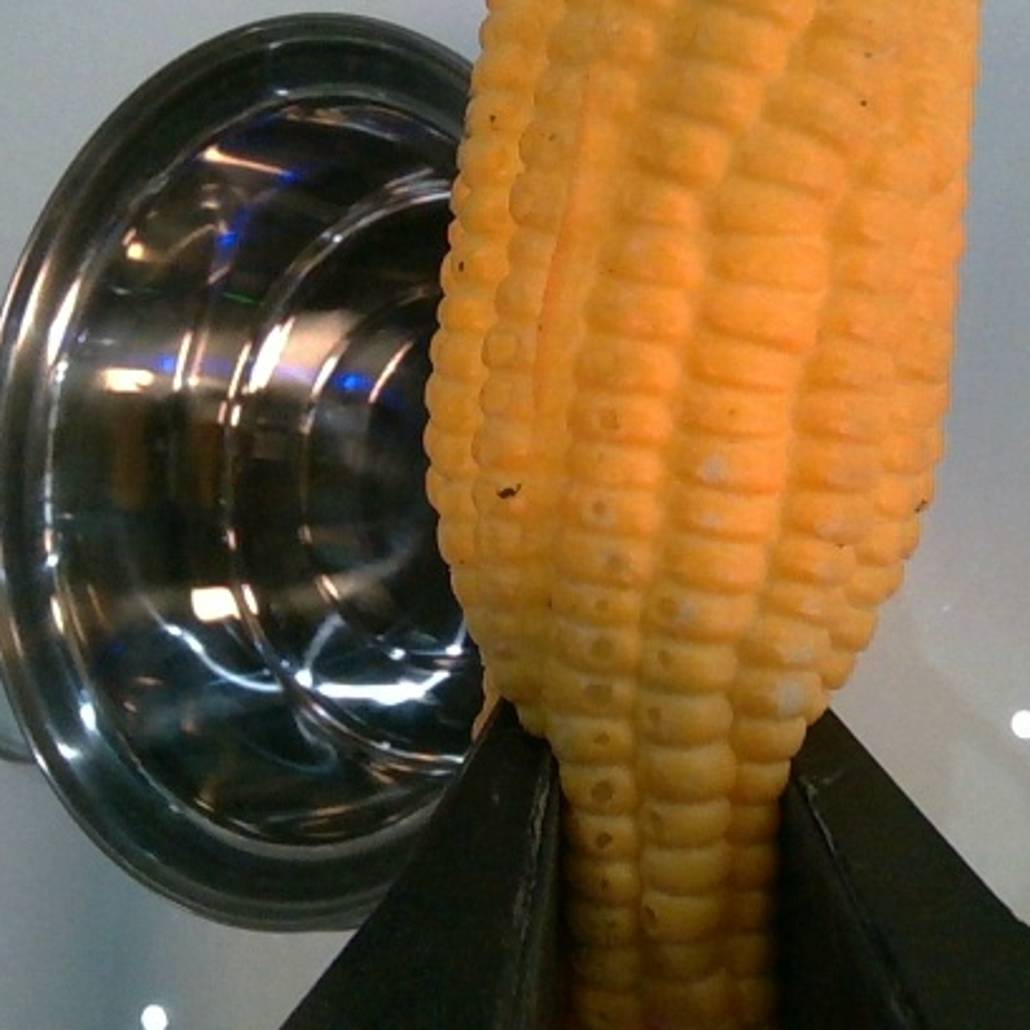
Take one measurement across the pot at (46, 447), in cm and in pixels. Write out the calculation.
Physical size ≈ 23.8 cm
Opposite edges: (180, 58), (195, 912)
Size in pixels = √((195 − 180)² + (912 − 58)²) = 854 px
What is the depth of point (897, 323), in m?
0.077
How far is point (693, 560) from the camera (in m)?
0.075
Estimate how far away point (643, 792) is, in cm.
7.8
